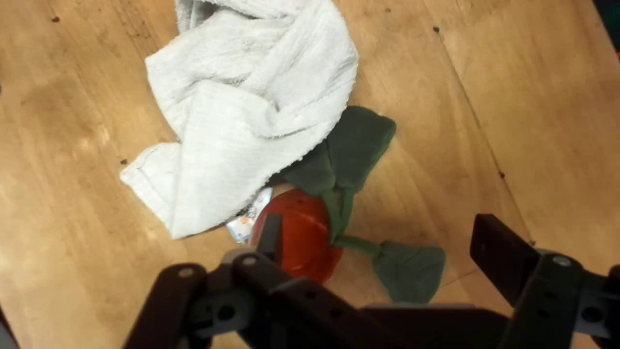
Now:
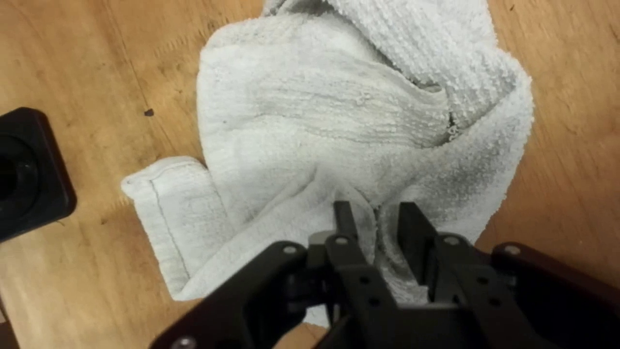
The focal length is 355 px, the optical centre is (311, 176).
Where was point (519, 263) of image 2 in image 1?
on the gripper
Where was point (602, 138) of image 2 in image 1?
[358, 19]
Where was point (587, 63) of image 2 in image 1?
out of view
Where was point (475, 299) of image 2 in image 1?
on the gripper
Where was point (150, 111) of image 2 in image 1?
[55, 18]
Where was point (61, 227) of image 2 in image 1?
out of view
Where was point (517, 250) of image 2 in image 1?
on the gripper
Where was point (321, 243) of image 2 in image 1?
on the gripper
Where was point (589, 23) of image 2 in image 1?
out of view
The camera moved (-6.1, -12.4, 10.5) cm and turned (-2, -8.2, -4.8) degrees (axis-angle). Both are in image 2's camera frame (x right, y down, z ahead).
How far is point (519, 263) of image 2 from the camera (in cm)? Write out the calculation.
In image 1: it moves with the camera, so can't triangulate
Depth by eye ≈ 11.3 cm
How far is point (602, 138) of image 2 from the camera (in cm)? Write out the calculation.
In image 1: (358, 19)
Lens distortion: small
Without the rotation = (358, 19) rotated by (2, 8.2, 4.8) degrees = (427, 5)
Parallax in x = 427 − 602 = -175 px
Pixels from centre = 427 − 311 = 116 px
Depth = (focal length × move right − pixels from centre × move ahead) ÷ parallax = (355 × (-6.1) − 116 × 10.5) ÷ (-175) = (-2165.5 − 1218) ÷ (-175) = -3383.5 ÷ (-175) = 19.3 cm
